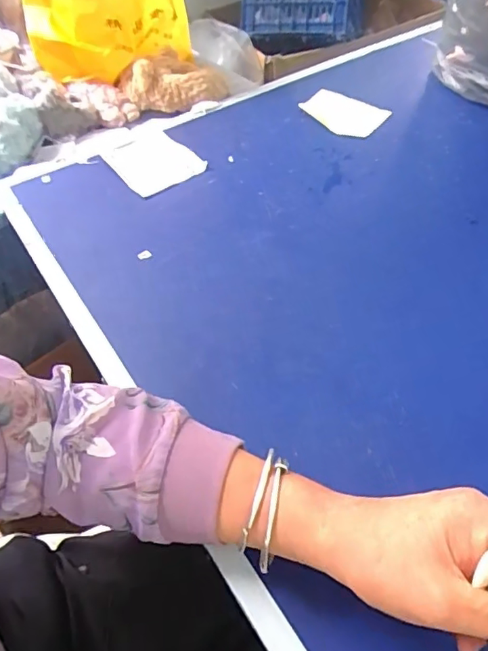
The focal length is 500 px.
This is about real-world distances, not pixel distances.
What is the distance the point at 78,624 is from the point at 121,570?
0.049 meters

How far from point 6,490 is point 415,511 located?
9.70 inches

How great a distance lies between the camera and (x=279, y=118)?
709mm

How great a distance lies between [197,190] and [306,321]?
0.245m

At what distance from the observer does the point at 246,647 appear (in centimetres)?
42.0

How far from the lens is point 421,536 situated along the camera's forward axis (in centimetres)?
26.5

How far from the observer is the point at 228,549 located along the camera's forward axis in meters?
0.350

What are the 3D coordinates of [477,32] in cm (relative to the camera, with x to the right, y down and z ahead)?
(32.0, -40.2, 65.9)

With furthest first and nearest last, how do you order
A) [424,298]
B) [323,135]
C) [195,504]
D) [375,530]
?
[323,135], [424,298], [195,504], [375,530]

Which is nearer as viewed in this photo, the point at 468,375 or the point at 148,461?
the point at 148,461

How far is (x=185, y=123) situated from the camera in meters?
0.703

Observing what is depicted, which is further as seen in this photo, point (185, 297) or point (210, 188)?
point (210, 188)

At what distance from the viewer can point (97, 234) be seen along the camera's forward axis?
0.582 meters

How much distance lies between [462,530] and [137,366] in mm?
291

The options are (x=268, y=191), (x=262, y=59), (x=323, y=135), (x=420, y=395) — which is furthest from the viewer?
(x=262, y=59)

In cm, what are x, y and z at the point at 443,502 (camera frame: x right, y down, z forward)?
(10.7, 9.4, 27.3)

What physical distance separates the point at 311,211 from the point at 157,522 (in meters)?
0.385

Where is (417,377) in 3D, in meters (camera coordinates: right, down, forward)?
(0.149, 0.044, 0.434)

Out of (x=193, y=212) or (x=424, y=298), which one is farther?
(x=193, y=212)

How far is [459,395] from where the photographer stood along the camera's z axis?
0.422m

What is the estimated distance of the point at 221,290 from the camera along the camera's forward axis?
510 millimetres

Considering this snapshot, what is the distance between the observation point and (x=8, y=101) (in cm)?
67.3

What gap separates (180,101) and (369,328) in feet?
1.546
